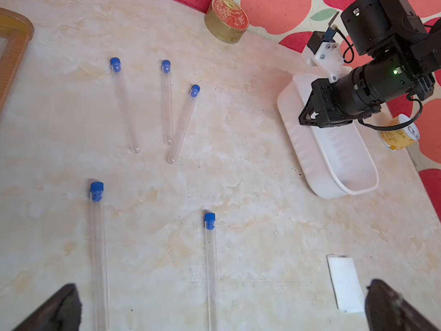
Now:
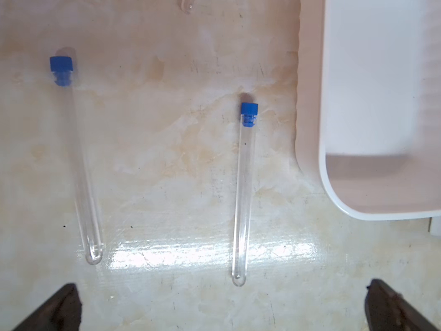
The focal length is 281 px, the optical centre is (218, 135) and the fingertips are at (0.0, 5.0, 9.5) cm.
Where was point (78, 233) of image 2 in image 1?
[91, 315]
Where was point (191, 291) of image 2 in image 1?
out of view
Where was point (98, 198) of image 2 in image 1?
[108, 284]
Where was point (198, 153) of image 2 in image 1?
[179, 249]
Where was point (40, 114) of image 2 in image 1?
[75, 220]
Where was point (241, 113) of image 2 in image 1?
[205, 220]
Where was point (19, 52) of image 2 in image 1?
[68, 181]
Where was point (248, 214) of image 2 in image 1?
[217, 296]
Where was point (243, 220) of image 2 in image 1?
[214, 301]
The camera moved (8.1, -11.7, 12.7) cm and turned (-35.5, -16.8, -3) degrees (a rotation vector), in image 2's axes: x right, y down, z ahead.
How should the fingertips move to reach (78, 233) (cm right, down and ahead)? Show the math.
In image 1: (91, 315)
Lens distortion: small
Corrected for the turn = (91, 315) rotated by (35.5, 16.8, 3) degrees = (191, 112)
Shift in y = 112 - 233 = -121 px
Pixels from centre = 112 - 135 = -23 px
Depth = (focal length * move down - pixels from centre * move ahead) / shift = (281 * (-11.7) - (-23) * 12.7) / (-121) = (-3287.7 - (-292.1)) / (-121) = -2995.6 / (-121) = 24.8 cm
Right of the camera: about -12.4 cm
Down from the camera: about 8.1 cm
From the fingertips = (right, down, depth) - fingertips = (-12.4, 8.1, 24.8) - (0.0, 5.0, 9.5) = (-12.4, 3.1, 15.3) cm
If I closed now, would that point be between the fingertips? no
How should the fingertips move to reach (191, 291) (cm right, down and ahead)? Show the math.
In image 1: out of view, so can't triangulate
Depth by eye: about 26.3 cm
Right of the camera: about -2.6 cm
Down from the camera: about 13.6 cm
From the fingertips = (right, down, depth) - fingertips = (-2.6, 13.6, 26.3) - (0.0, 5.0, 9.5) = (-2.6, 8.6, 16.8) cm
If I closed now, would that point be between the fingertips? no
